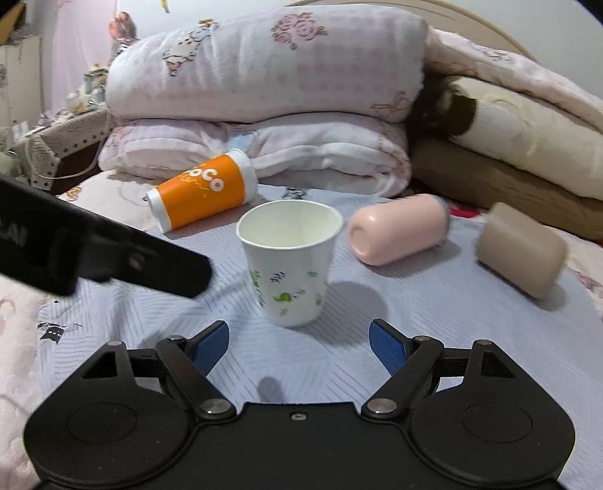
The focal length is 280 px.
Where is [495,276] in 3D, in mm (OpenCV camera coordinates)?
(216, 17, 254)

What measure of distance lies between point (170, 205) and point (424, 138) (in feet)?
1.517

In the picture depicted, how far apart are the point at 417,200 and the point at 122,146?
53.0 centimetres

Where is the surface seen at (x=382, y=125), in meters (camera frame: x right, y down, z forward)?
(0.131, -0.214, 0.392)

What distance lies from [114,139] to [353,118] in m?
0.474

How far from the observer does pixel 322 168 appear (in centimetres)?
40.2

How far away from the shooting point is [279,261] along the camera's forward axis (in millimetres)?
164

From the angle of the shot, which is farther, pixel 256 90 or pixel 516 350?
pixel 256 90

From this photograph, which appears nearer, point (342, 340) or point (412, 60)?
point (342, 340)

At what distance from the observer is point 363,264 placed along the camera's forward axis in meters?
0.271

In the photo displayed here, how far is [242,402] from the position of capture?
15.3cm

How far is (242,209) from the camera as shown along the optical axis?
36.8cm

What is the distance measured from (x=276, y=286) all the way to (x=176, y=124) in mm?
416

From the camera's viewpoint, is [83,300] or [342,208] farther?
[342,208]

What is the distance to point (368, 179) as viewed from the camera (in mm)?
397

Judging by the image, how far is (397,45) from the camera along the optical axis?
0.924 feet

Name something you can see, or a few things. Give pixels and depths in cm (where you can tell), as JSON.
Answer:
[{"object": "pink cup", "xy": [396, 228], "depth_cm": 24.5}, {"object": "cluttered bedside shelf", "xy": [56, 124]}, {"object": "orange CoCo cup", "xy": [205, 196], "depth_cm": 31.6}, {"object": "tan cup", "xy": [522, 249], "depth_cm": 21.4}]

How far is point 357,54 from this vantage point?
0.296m
